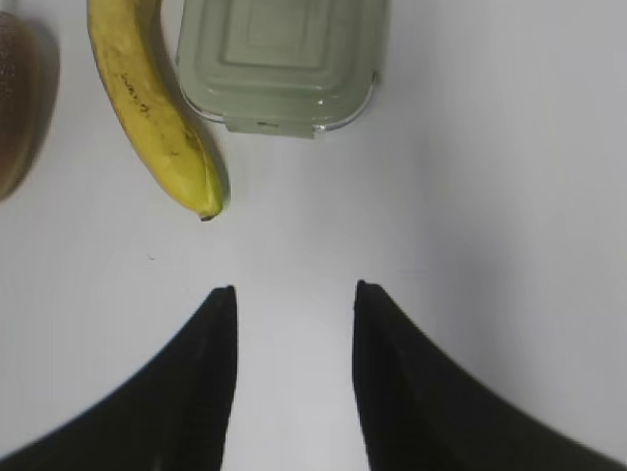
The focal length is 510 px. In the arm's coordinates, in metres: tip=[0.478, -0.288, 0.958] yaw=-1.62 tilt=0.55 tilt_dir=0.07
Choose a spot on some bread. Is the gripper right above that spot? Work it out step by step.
Bread: pixel (2, 62)
Going straight down, the gripper lands at: (309, 293)
Offset right in the image: about -0.162 m
Offset up in the image: about 0.125 m
Image right, in the arm's axes = (cos(yaw), sin(yaw)) = (cos(-1.62), sin(-1.62)) = (-0.049, -0.999)
Image up, in the arm's axes = (-sin(yaw), cos(yaw)) = (0.999, -0.049)
Move = offset right * image right + offset up * image up = -0.162 * (-0.049, -0.999) + 0.125 * (0.999, -0.049) = (0.133, 0.156) m
Target = tip + move = (0.478, -0.288) + (0.133, 0.156) = (0.611, -0.132) m
Length of the move = sqrt(0.133^2 + 0.156^2) = 0.205 m
Lined up (within 0.02 m)? 0.205 >= 0.02, so no
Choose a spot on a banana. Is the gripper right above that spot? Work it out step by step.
Banana: pixel (168, 144)
Going straight down, the gripper lands at: (309, 293)
Offset right in the image: about -0.074 m
Offset up in the image: about 0.080 m
Image right, in the arm's axes = (cos(yaw), sin(yaw)) = (cos(-1.62), sin(-1.62)) = (-0.049, -0.999)
Image up, in the arm's axes = (-sin(yaw), cos(yaw)) = (0.999, -0.049)
Move = offset right * image right + offset up * image up = -0.074 * (-0.049, -0.999) + 0.080 * (0.999, -0.049) = (0.084, 0.070) m
Target = tip + move = (0.478, -0.288) + (0.084, 0.070) = (0.562, -0.218) m
Length of the move = sqrt(0.084^2 + 0.070^2) = 0.109 m
Lined up (within 0.02 m)? 0.109 >= 0.02, so no
